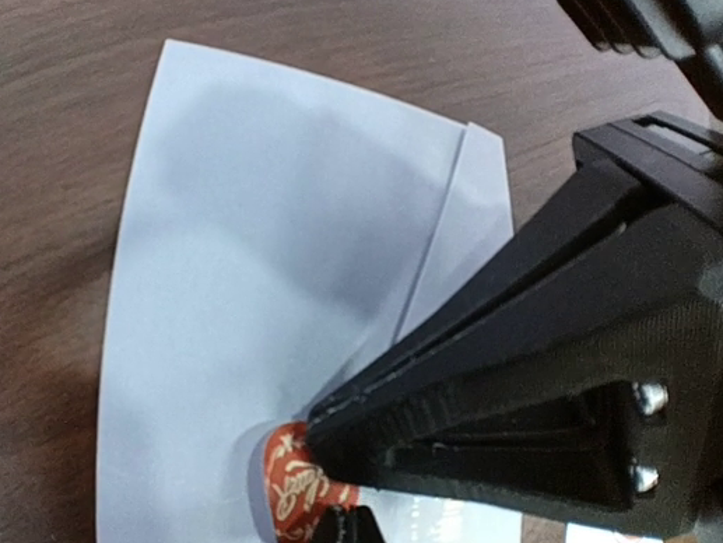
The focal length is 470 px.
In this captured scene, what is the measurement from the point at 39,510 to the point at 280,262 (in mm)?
75

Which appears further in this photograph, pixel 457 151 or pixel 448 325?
pixel 457 151

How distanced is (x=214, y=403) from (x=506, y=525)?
8.8 cm

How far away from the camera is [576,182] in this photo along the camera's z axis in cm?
8.2

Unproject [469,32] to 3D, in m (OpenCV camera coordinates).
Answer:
(0.043, -0.093, 0.166)

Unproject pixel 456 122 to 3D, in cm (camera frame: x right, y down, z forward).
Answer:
(3.1, -4.8, 14.7)

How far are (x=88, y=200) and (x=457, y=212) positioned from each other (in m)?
0.10

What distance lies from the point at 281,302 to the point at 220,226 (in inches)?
0.87

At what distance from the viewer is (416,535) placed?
0.10 meters

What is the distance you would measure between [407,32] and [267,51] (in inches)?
2.16

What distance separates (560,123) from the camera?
0.18m

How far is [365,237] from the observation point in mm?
118

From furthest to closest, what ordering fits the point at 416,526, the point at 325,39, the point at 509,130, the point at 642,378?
the point at 509,130 → the point at 325,39 → the point at 416,526 → the point at 642,378

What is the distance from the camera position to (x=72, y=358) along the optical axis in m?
0.08

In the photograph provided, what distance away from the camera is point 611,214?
7.0 centimetres

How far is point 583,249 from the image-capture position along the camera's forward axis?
0.07 metres

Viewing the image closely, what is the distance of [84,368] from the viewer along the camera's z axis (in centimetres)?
8.1

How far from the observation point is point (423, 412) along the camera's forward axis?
7.4 cm

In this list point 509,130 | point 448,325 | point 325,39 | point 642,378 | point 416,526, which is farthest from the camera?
point 509,130

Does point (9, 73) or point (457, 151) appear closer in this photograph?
point (9, 73)

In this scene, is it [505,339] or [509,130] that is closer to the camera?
[505,339]

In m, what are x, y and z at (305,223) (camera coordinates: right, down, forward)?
(-0.013, -0.011, 0.111)

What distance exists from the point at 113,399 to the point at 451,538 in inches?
3.46
